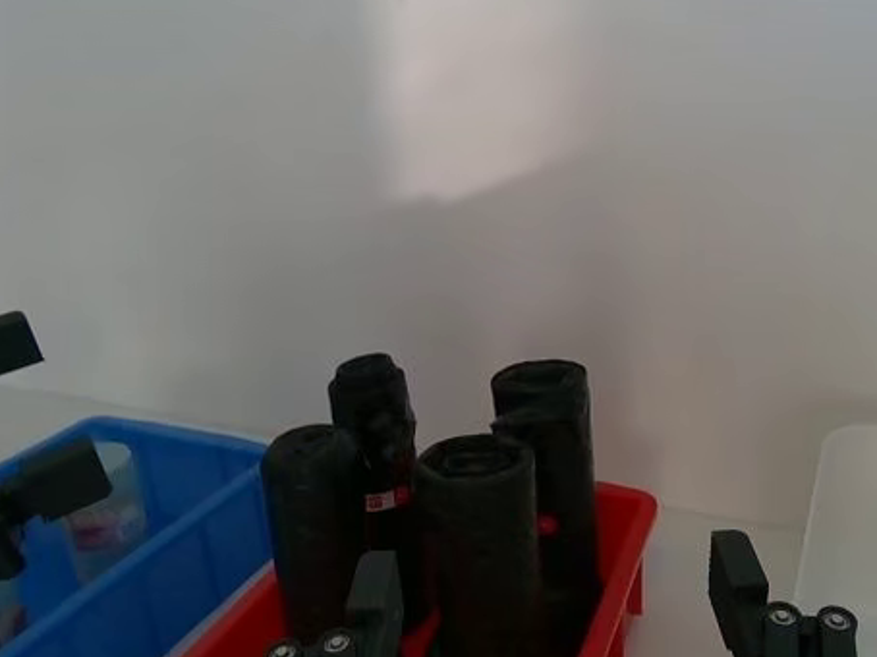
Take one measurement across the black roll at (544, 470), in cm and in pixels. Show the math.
Actual span ≈ 14.7 cm
Endpoints: (539, 362), (554, 652)
Apparent span = √((554 - 539)² + (652 - 362)²) = 290 px
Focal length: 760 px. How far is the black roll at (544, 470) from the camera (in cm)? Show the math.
Distance = focal length × actual span / apparent span = 760 × 14.7 / 290 = 38.5 cm
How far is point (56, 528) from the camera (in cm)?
51.4
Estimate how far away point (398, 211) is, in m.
0.54
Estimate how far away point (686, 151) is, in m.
0.45
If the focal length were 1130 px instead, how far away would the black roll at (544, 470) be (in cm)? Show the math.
Distance = focal length × actual span / apparent span = 1130 × 14.7 / 290 = 57.3 cm
